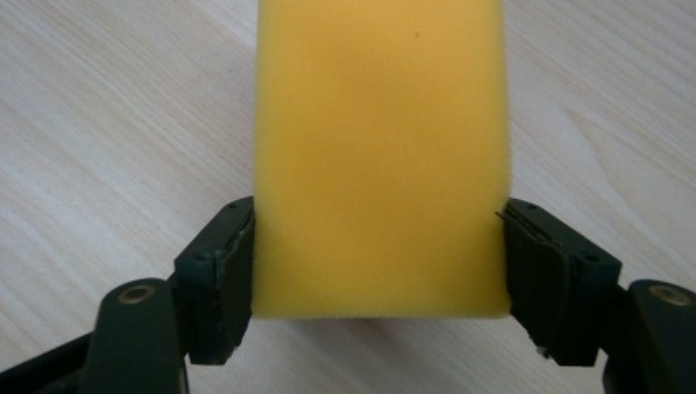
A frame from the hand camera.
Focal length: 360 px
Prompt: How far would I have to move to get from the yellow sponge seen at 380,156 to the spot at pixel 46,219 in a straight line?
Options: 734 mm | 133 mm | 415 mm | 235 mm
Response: 133 mm

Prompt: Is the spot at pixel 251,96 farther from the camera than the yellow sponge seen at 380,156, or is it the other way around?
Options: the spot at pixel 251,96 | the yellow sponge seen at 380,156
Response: the spot at pixel 251,96

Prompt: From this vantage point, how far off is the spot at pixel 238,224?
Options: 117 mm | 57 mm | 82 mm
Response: 82 mm

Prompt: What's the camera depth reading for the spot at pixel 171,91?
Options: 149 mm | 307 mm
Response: 149 mm

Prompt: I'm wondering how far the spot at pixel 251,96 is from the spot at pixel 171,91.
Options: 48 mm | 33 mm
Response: 33 mm

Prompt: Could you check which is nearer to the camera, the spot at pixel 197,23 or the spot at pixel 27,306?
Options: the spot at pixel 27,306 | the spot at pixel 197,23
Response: the spot at pixel 27,306

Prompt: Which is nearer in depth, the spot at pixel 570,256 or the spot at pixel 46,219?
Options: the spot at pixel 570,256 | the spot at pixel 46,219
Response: the spot at pixel 570,256

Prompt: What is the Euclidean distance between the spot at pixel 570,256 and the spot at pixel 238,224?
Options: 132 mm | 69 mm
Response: 69 mm

